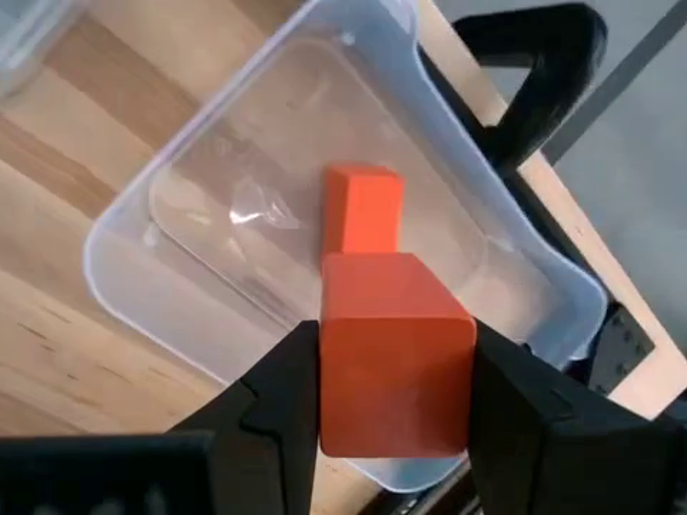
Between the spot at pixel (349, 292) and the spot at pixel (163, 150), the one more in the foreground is the spot at pixel (349, 292).
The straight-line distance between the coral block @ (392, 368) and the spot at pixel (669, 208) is 71 in.
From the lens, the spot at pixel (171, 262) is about 9 in away.
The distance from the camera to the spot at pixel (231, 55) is 8 in.
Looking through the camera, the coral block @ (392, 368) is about 3 in away.
